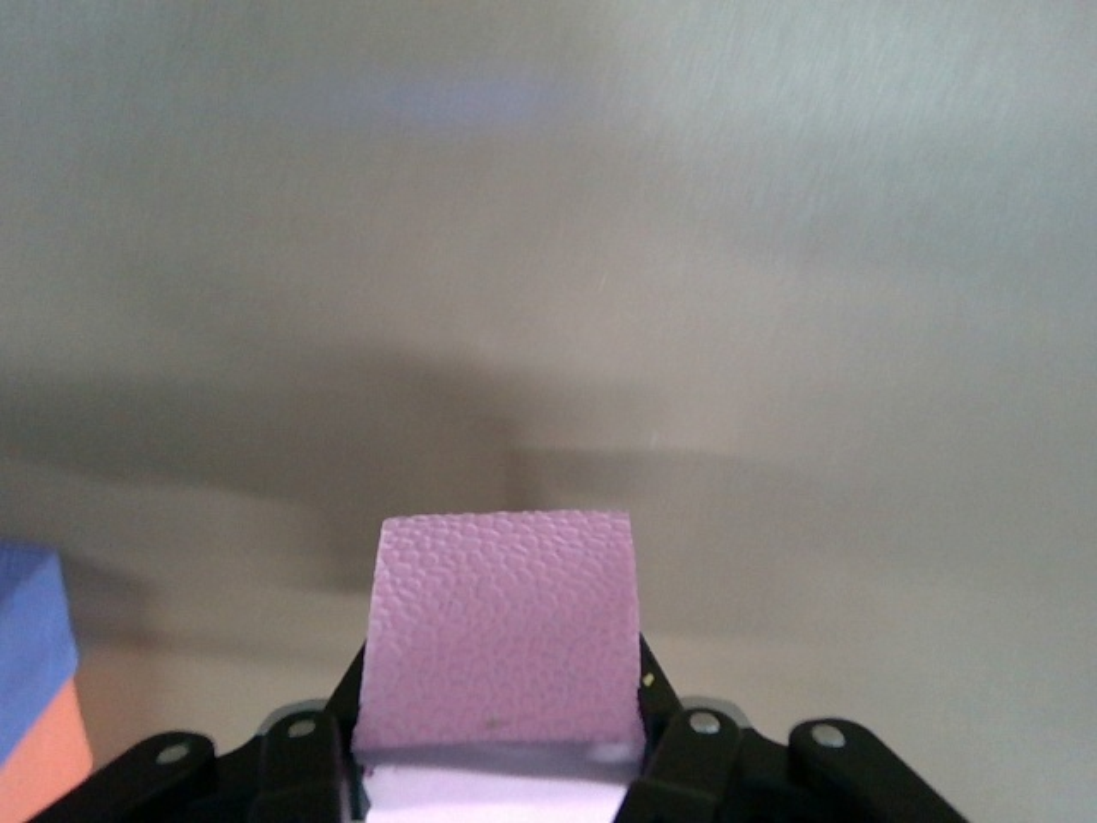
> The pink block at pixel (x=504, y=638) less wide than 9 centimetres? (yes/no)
yes
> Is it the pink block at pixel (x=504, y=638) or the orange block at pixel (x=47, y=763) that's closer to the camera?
the pink block
